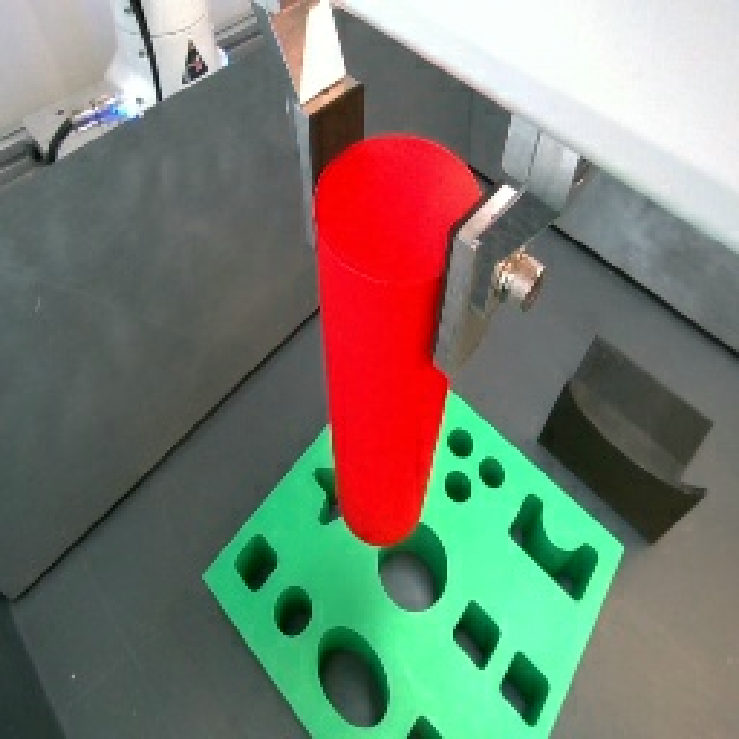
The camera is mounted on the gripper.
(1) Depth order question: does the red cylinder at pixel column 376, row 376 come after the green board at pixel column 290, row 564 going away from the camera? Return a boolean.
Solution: false
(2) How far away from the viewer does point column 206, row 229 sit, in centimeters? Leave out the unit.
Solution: 44.3
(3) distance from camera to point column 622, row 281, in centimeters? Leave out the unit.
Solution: 56.2
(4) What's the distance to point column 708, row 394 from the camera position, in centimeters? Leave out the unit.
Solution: 48.3
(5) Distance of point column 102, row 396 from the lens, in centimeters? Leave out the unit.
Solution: 38.9
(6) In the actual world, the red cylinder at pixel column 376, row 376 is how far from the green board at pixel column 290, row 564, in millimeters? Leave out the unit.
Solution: 220
